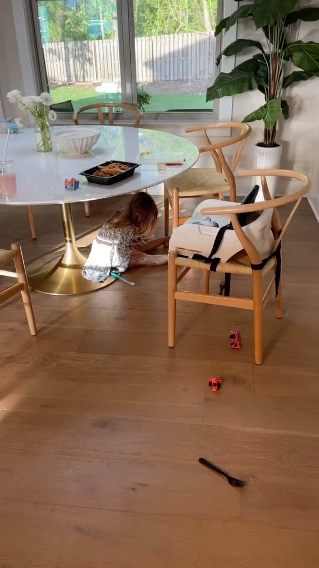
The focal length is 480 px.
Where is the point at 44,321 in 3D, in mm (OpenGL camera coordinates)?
(-577, -186, -2383)

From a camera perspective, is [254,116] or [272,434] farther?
[254,116]

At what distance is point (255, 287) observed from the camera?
1893 mm

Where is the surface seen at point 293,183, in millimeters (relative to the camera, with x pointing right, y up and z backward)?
(1101, 827, -3916)

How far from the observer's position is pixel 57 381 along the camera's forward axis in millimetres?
1982

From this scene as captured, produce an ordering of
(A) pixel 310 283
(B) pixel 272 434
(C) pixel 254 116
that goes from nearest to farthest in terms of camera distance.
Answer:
(B) pixel 272 434 → (A) pixel 310 283 → (C) pixel 254 116

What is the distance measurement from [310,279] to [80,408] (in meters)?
1.51

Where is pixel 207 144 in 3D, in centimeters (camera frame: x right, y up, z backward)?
(29, 85, -291)

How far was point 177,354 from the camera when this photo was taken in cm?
212

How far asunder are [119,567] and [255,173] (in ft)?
5.21

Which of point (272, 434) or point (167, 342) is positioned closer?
point (272, 434)

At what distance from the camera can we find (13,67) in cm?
388

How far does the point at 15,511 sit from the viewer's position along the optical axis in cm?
147

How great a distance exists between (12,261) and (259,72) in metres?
2.18

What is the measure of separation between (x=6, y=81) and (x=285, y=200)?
3121 mm

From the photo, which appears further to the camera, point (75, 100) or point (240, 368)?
point (75, 100)

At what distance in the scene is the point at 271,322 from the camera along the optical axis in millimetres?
2312

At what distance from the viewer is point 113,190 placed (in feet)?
6.56

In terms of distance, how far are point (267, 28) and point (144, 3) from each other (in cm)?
105

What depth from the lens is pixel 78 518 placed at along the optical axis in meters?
1.44

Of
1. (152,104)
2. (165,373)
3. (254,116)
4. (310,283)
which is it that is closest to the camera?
(165,373)

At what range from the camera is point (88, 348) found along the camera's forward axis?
2172 millimetres

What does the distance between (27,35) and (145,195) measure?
2.00 m
